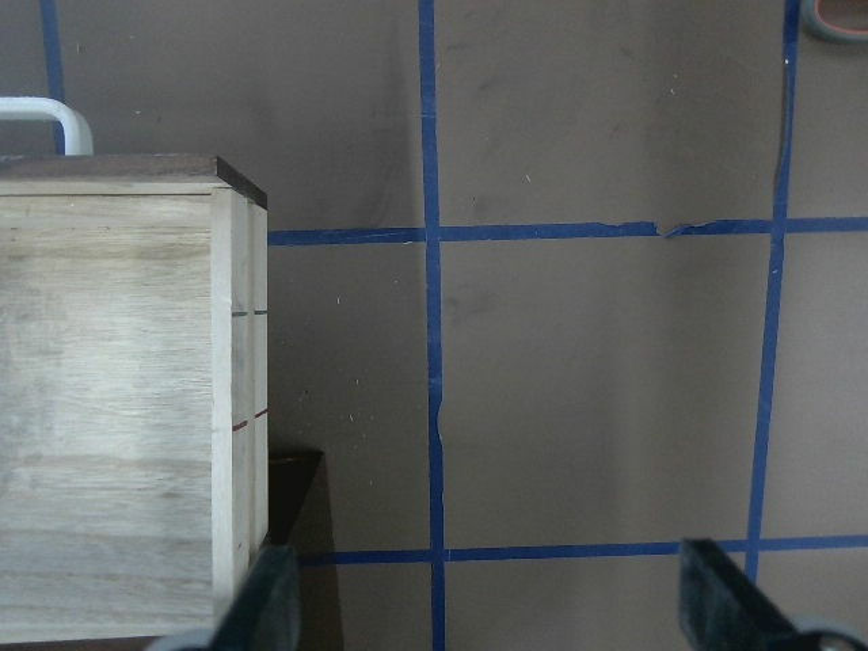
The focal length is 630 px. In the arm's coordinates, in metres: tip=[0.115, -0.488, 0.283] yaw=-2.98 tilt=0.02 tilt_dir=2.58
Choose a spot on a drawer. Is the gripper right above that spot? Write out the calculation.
Drawer: at (110, 408)
Going straight down, the gripper lands at: (449, 361)
Offset right in the image ~ -0.181 m
Offset up in the image ~ 0.000 m
Image right, in the arm's axes = (cos(yaw), sin(yaw)) = (cos(-2.98), sin(-2.98)) = (-0.987, -0.161)
Image up, in the arm's axes = (-sin(yaw), cos(yaw)) = (0.161, -0.987)
Move = offset right * image right + offset up * image up = -0.181 * (-0.987, -0.161) + 0.000 * (0.161, -0.987) = (0.179, 0.029) m
Target = tip + move = (0.115, -0.488) + (0.179, 0.029) = (0.294, -0.459) m
Distance to move = sqrt(0.179**2 + 0.029**2) = 0.181 m
Lined up (within 0.02 m)? 0.181 >= 0.02, so no
